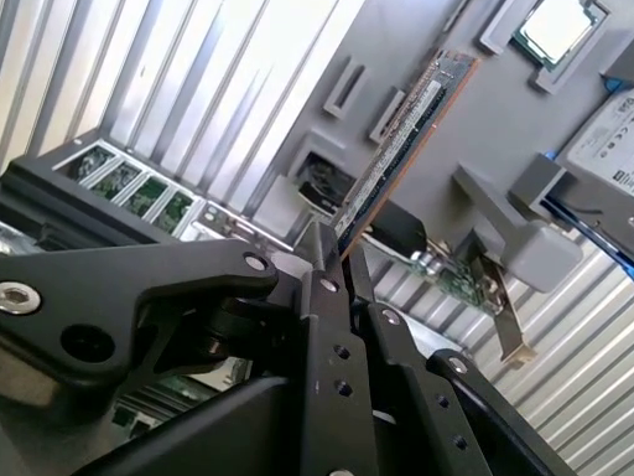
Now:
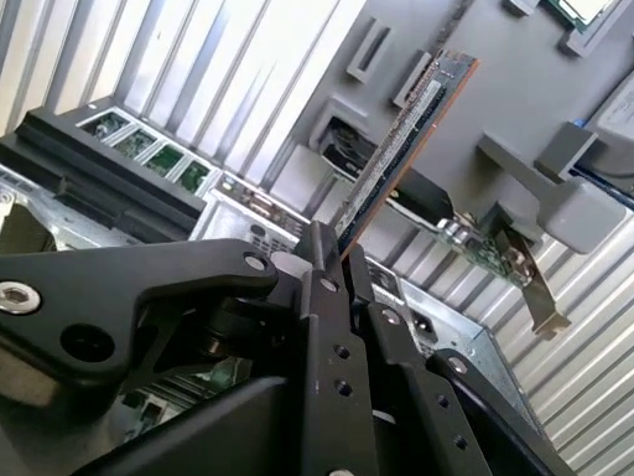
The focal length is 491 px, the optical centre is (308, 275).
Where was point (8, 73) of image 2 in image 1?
out of view
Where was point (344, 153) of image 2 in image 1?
[320, 190]
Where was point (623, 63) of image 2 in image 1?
[591, 99]
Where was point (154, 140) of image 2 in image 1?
[138, 172]
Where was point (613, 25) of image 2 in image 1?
[580, 64]
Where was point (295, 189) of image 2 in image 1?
[277, 216]
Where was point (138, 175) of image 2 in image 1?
[116, 218]
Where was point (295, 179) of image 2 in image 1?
[276, 207]
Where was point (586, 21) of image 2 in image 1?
[554, 61]
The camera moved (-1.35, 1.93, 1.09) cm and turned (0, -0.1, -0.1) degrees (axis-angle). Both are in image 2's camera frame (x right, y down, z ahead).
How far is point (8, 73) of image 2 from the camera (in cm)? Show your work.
In image 1: out of view, so can't triangulate
Depth ≈ 33.2 cm
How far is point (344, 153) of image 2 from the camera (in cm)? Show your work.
In image 1: (320, 190)
Lens distortion: small
Corrected for the turn = (320, 190) rotated by (0, 0.1, 0.1) degrees = (321, 190)
Shift in y = 190 - 153 = 37 px
Pixels from centre = 190 - 275 = -85 px
Depth = (focal length * move down - pixels from centre * move ahead) / shift = (491 * 1.93 - (-85) * 1.09) / 37 = (947.63 - (-92.65)) / 37 = 1040.28 / 37 = 28.1 cm
